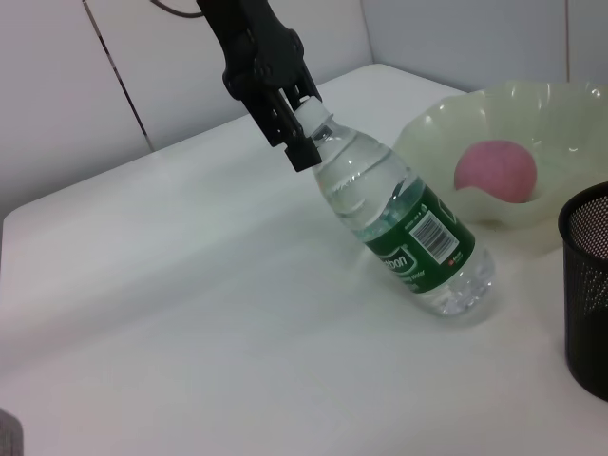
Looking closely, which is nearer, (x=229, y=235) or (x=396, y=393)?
(x=396, y=393)

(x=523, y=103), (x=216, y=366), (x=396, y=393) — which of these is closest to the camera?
(x=396, y=393)

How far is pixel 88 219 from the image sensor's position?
71.4cm

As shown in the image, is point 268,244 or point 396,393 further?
point 268,244

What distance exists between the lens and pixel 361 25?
36.06 inches

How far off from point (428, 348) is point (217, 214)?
0.32 metres

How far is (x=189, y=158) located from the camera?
0.80 m

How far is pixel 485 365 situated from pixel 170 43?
65.0 centimetres

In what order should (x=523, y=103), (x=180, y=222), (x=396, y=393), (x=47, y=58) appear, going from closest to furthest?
1. (x=396, y=393)
2. (x=523, y=103)
3. (x=180, y=222)
4. (x=47, y=58)

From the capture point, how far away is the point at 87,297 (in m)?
0.57

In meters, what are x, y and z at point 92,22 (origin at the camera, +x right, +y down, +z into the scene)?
(-0.291, -0.277, 0.777)

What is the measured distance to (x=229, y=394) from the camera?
16.36 inches

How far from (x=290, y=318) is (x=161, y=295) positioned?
0.14 m

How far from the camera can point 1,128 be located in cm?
79.1

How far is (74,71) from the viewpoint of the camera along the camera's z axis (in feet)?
2.60

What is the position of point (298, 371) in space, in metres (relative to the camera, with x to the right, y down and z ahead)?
(-0.008, 0.103, 0.416)

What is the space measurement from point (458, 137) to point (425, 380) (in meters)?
0.29

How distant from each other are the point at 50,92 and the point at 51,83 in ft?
0.04

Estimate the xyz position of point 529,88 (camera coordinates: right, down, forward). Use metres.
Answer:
(0.218, -0.140, 0.579)

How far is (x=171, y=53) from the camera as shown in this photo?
0.83 meters

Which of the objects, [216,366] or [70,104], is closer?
[216,366]

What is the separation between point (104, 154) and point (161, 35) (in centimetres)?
19.3

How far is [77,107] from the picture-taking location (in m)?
0.82
